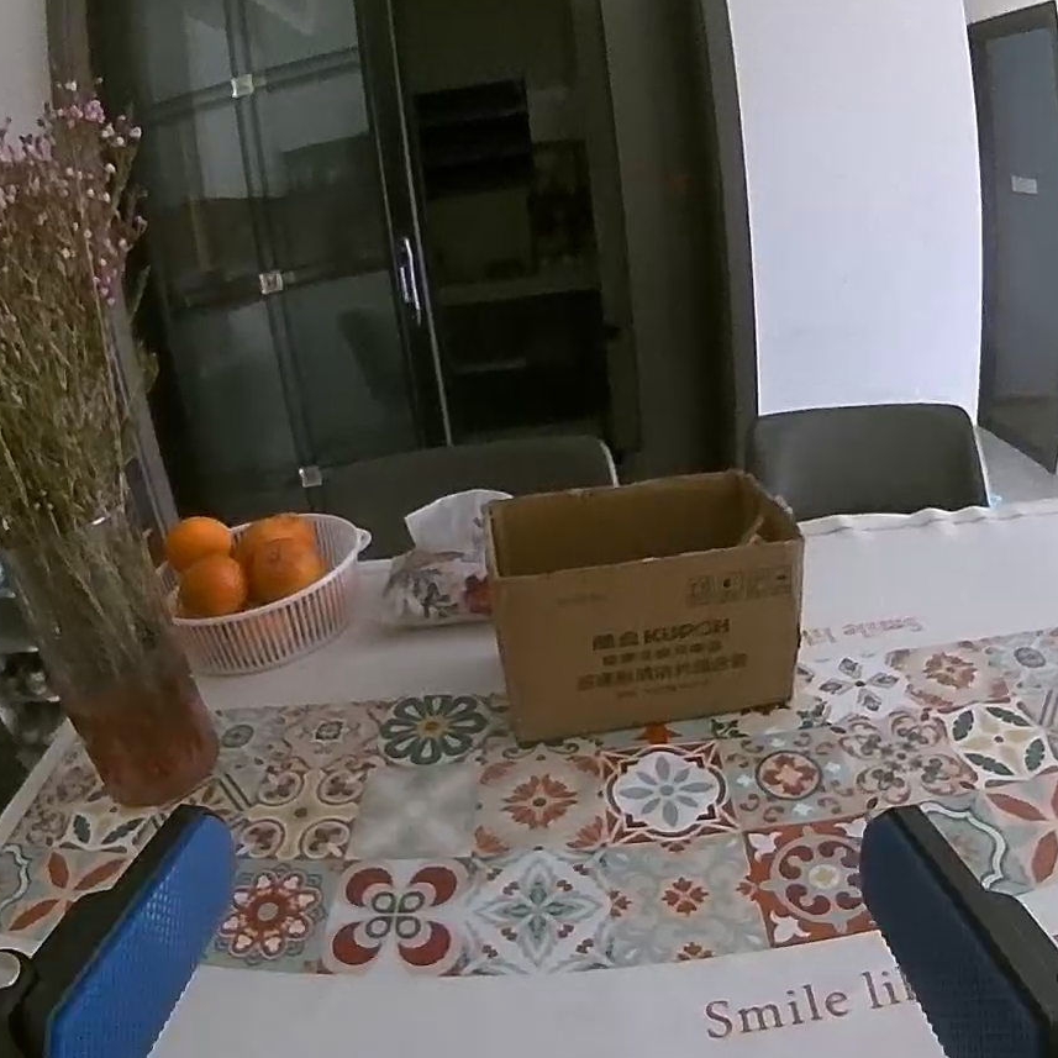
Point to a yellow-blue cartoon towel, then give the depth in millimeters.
There isn't a yellow-blue cartoon towel in this view.
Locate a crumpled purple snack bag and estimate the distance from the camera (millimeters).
I can't tell, because I don't see any crumpled purple snack bag.
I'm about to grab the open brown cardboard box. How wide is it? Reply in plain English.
Approximately 232 millimetres.
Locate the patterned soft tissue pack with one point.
column 440, row 585
